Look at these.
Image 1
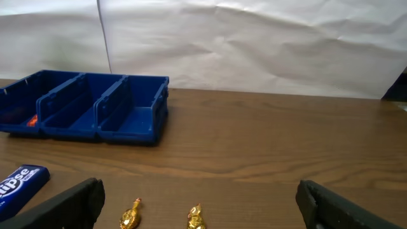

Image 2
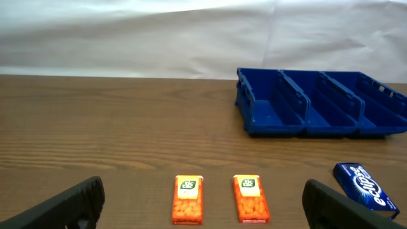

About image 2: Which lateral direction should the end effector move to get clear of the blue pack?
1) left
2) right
1)

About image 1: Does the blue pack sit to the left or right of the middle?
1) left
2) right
1)

